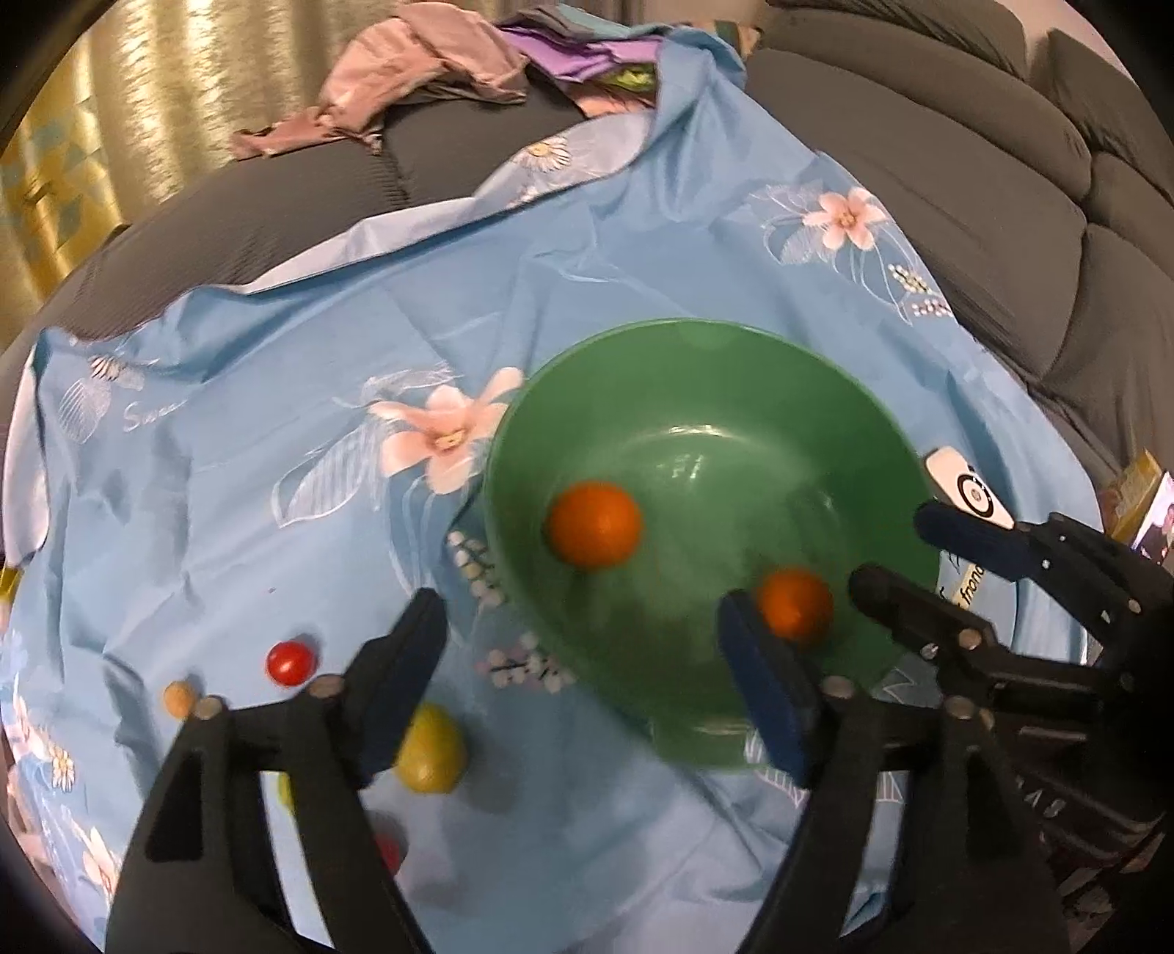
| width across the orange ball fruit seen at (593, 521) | 2 inches. |
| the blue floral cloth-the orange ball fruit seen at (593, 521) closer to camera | The orange ball fruit. |
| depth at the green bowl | 10 inches. |
